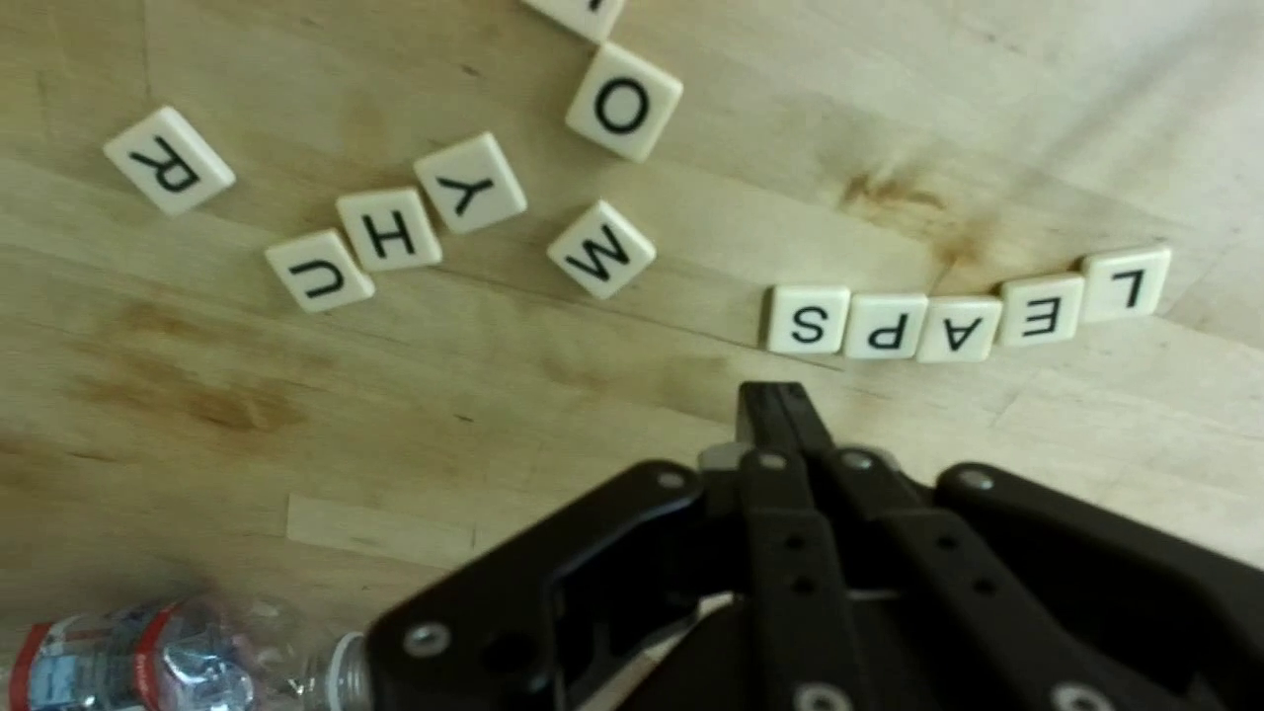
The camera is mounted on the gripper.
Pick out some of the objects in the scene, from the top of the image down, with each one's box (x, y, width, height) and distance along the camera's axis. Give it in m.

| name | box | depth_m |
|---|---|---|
| white letter tile | [566, 42, 117, 120] | 0.148 |
| white letter tile | [104, 107, 132, 109] | 0.153 |
| white letter tile | [415, 132, 112, 102] | 0.158 |
| white letter tile | [337, 188, 105, 84] | 0.164 |
| white letter tile | [547, 200, 110, 99] | 0.168 |
| white letter tile | [266, 229, 109, 84] | 0.171 |
| white letter tile | [1081, 246, 91, 77] | 0.175 |
| white letter tile | [998, 274, 87, 72] | 0.180 |
| white letter tile | [767, 285, 83, 70] | 0.181 |
| white letter tile | [844, 294, 84, 65] | 0.183 |
| white letter tile | [916, 296, 86, 67] | 0.183 |
| clear plastic bottle | [0, 595, 372, 116] | 0.226 |

